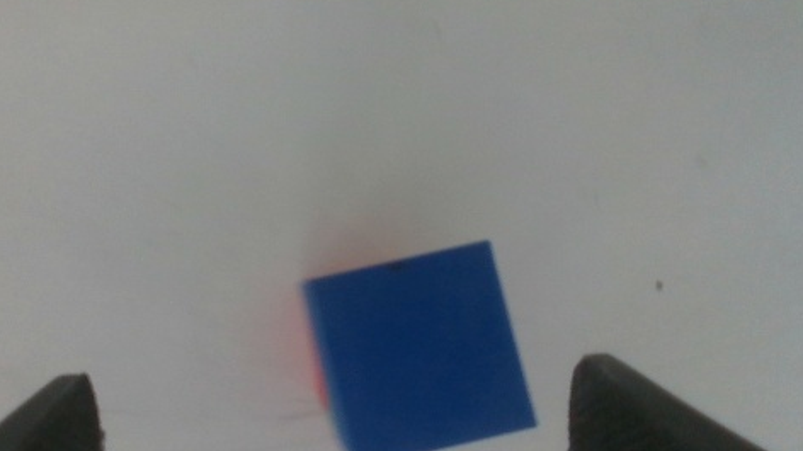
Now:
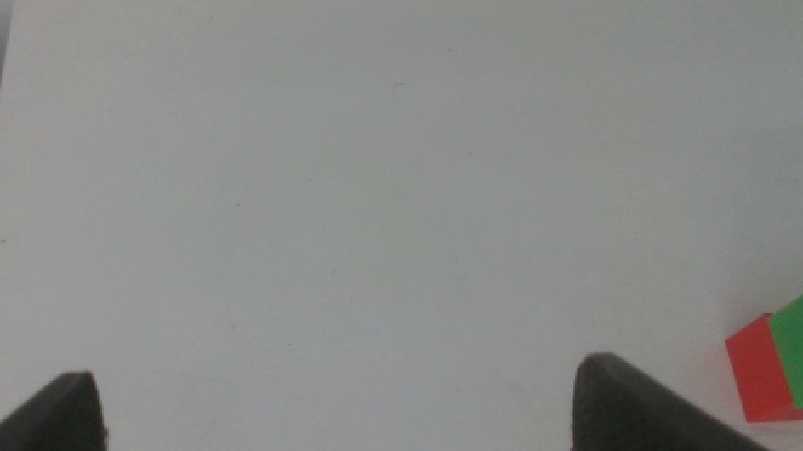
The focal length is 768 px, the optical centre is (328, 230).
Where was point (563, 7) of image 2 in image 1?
out of view
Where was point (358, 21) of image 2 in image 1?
out of view
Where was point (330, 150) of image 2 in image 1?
out of view
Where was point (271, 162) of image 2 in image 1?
out of view
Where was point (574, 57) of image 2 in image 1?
out of view
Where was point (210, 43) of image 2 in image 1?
out of view
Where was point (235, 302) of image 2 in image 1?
out of view
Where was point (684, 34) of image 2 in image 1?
out of view
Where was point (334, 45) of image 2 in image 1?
out of view
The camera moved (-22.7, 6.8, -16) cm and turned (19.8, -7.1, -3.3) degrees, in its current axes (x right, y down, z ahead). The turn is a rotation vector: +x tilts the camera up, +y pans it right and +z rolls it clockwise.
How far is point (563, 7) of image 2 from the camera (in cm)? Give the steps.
In image 1: out of view, so can't triangulate
Depth ≈ 59.7 cm
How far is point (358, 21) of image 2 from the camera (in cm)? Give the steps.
In image 1: out of view, so can't triangulate
Depth ≈ 60.1 cm
